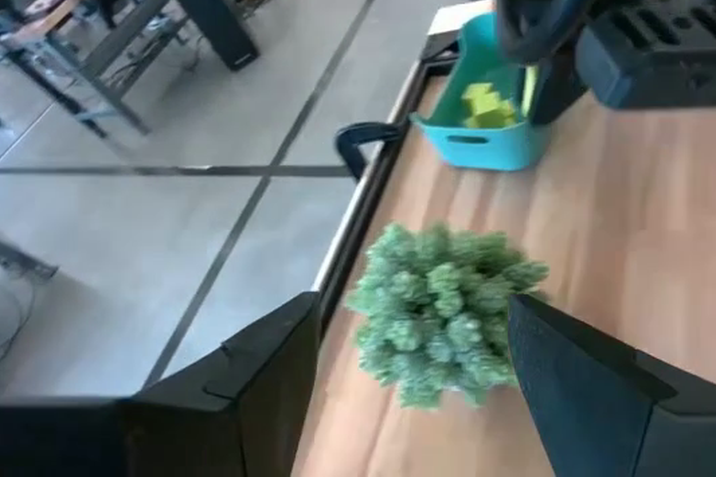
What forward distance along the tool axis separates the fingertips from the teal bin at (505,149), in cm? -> about 36.6 cm
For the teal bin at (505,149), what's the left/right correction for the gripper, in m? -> right: 0.119 m
